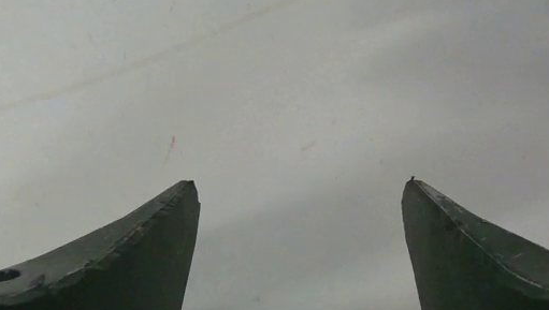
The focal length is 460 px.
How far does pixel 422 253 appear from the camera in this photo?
123 mm

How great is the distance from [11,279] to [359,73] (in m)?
0.160

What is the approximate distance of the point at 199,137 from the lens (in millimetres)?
218

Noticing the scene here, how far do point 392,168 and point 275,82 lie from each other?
75 mm

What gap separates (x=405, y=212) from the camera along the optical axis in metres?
0.145

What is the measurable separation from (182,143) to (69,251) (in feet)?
0.428

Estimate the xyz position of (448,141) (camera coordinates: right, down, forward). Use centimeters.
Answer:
(8.5, -0.7, 22.1)

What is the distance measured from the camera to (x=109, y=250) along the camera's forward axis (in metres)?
0.090

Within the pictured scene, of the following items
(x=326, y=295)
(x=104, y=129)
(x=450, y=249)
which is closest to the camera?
(x=450, y=249)

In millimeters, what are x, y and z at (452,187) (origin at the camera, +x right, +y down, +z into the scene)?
(92, 17, 235)

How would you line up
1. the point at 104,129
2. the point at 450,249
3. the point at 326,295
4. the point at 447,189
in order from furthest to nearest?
1. the point at 326,295
2. the point at 447,189
3. the point at 104,129
4. the point at 450,249

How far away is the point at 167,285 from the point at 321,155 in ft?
0.403

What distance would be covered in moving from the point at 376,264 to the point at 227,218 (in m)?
0.089

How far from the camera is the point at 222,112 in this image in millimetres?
211

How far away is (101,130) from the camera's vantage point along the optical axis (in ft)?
0.707

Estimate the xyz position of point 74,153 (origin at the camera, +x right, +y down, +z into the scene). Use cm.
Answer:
(-9.3, -0.1, 22.2)

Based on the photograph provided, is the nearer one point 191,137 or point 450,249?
point 450,249

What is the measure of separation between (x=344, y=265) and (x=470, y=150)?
0.309 ft

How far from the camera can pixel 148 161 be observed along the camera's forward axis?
0.736 ft

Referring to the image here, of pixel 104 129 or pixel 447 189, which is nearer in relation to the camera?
pixel 104 129

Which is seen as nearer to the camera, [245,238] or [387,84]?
[387,84]

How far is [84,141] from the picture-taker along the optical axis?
0.218 metres

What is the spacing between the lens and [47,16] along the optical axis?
7.42 inches
